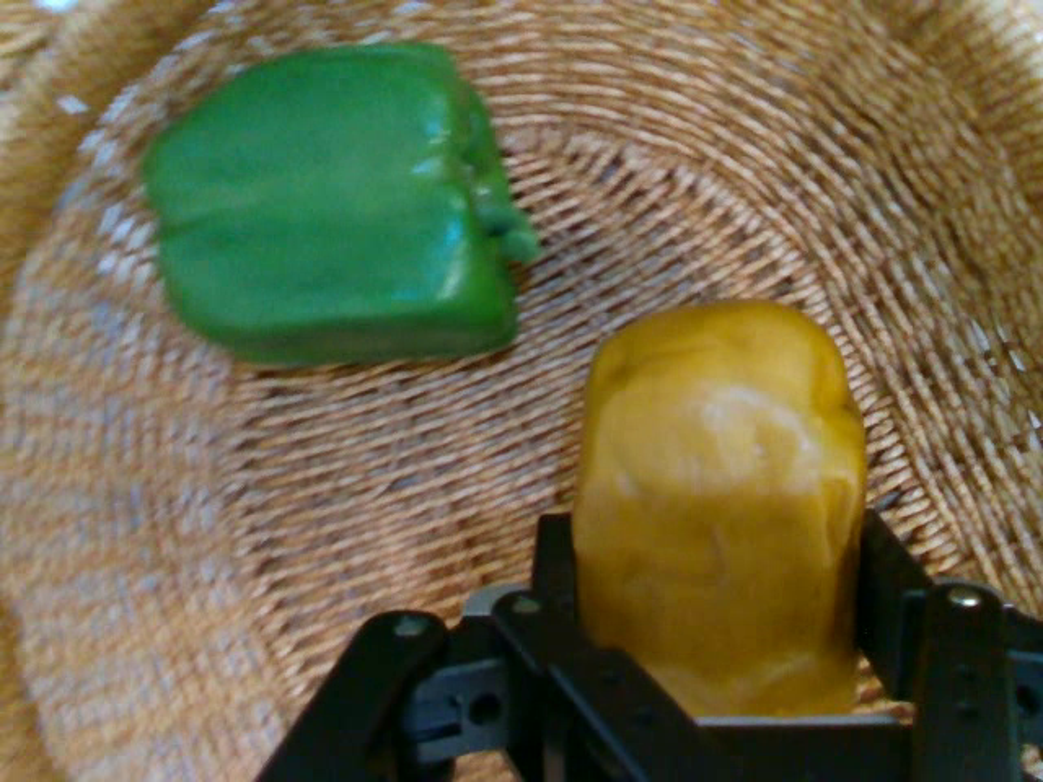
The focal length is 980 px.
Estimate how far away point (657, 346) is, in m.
0.164
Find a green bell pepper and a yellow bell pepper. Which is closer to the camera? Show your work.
Green bell pepper: at (334, 202), depth ≈ 20.3 cm
Yellow bell pepper: at (717, 458), depth ≈ 15.4 cm
Compare the depths: 15.4 < 20.3
Closer to the camera: yellow bell pepper
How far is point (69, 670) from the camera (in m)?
0.241
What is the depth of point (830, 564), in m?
0.158
